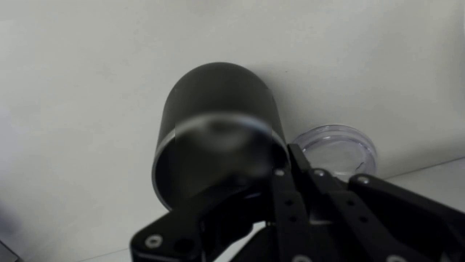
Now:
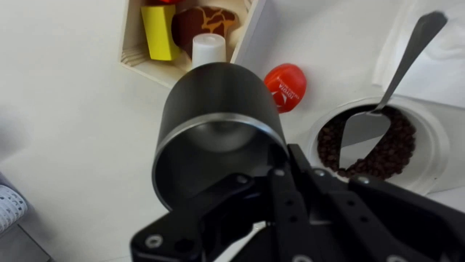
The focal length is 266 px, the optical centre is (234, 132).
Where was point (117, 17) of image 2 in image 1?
out of view
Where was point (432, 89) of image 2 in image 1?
out of view
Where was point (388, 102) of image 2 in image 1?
out of view
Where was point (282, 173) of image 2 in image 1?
on the gripper
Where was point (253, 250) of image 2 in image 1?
on the gripper
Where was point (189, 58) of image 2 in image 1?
out of view
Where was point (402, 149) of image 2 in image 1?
out of view
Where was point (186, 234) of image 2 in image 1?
on the gripper
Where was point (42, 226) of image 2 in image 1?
[2, 215]
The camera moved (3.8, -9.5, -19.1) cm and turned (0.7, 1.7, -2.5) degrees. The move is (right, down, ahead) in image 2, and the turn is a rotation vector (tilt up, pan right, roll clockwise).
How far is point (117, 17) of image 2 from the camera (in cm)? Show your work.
In image 1: out of view, so can't triangulate
Depth by eye ≈ 35.6 cm
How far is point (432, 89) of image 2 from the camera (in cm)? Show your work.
In image 1: out of view, so can't triangulate
Depth by eye ≈ 29.7 cm
